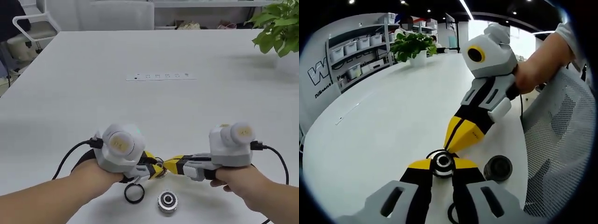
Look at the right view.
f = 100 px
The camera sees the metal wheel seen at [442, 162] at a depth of 13 cm.
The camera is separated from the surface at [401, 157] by 14 cm.
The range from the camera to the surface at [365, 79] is 67 cm.
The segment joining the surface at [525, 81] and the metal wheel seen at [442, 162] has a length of 18 cm.
